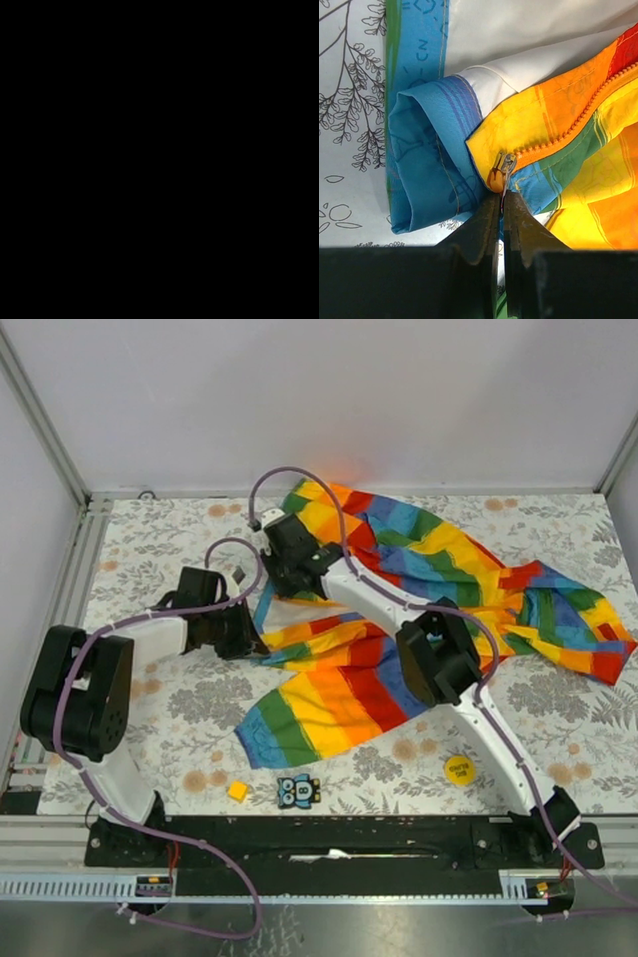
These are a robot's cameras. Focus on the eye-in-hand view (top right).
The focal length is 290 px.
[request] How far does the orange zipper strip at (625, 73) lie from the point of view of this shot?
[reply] 162 mm
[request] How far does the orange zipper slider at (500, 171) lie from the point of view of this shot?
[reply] 135 mm
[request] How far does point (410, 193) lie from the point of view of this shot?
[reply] 122 mm
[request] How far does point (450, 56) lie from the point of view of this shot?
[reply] 123 mm
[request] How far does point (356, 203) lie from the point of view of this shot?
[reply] 129 mm
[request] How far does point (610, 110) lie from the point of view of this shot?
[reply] 165 mm
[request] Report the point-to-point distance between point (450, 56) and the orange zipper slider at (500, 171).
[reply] 56 mm
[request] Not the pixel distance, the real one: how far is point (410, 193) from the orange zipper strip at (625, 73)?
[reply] 139 mm
